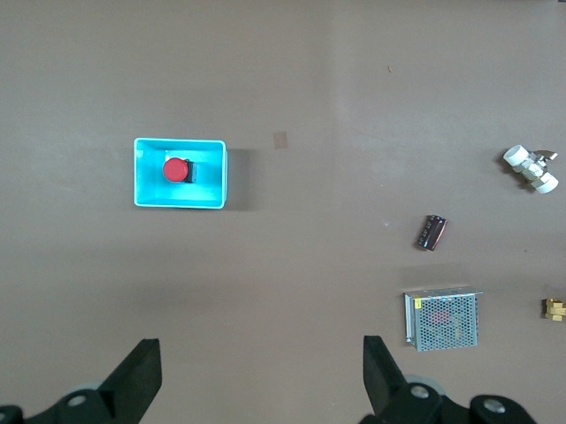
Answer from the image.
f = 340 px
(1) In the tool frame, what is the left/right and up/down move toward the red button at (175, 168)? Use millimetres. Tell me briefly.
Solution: You'd move 161 mm to the left and 103 mm up.
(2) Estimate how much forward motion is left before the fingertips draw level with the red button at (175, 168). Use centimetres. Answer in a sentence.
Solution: Counting only the direction the gripper points, the red button at (175, 168) is ahead of the jaw tips by 37.7 cm.
